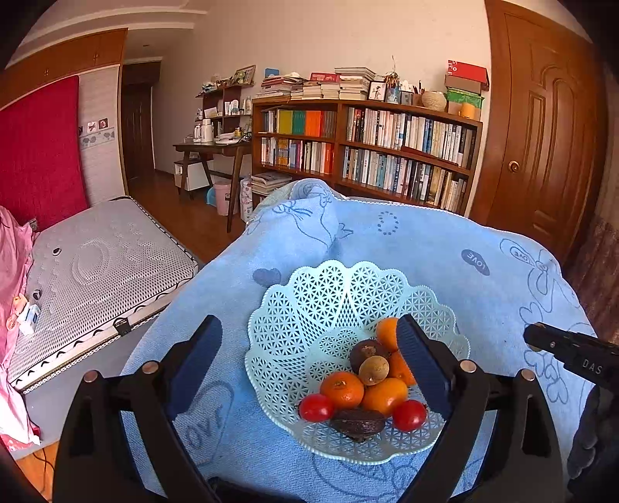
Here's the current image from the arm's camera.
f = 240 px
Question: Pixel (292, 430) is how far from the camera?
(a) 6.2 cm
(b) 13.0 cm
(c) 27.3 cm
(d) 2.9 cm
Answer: (b)

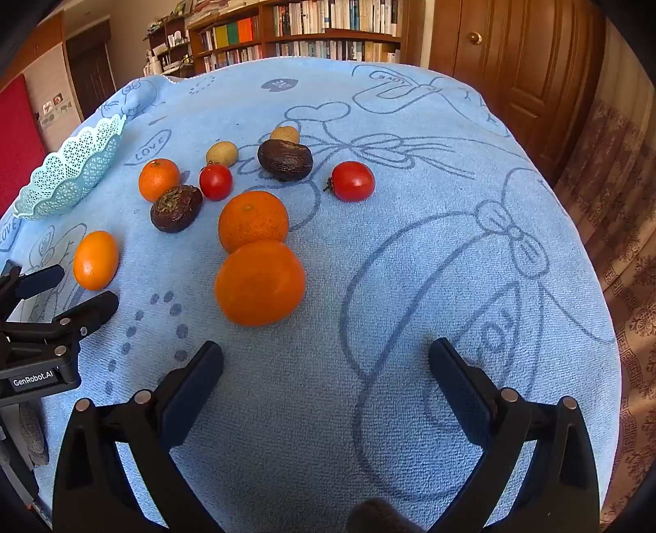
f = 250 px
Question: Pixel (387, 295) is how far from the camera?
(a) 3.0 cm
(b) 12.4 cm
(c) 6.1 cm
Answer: (b)

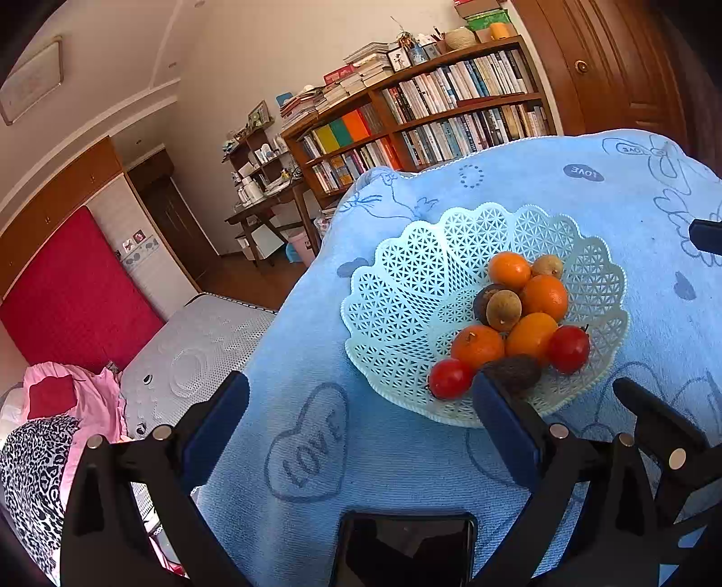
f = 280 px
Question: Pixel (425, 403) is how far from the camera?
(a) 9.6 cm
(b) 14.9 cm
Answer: (b)

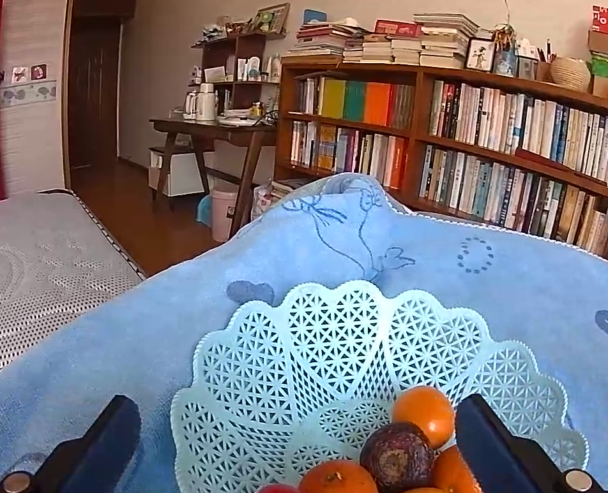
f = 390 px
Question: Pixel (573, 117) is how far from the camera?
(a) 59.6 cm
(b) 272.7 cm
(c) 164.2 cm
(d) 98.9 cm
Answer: (d)

